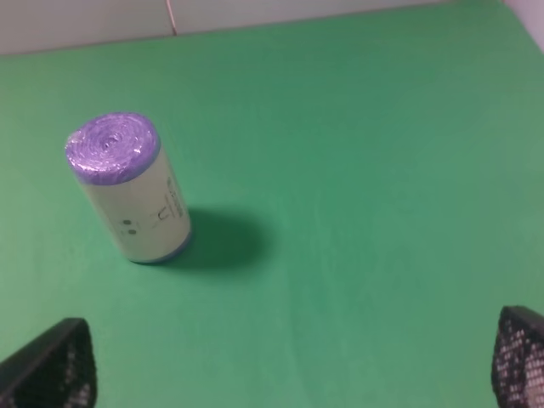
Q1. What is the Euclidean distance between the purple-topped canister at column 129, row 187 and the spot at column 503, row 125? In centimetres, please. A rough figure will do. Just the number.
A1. 37

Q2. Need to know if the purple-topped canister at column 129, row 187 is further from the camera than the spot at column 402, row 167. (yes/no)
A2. No

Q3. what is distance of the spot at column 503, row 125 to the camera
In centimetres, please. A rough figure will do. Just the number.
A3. 51

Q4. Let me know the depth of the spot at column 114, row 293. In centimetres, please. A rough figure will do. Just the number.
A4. 42

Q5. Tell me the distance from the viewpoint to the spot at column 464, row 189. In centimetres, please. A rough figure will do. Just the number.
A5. 46

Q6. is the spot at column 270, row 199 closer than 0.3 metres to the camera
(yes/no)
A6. No

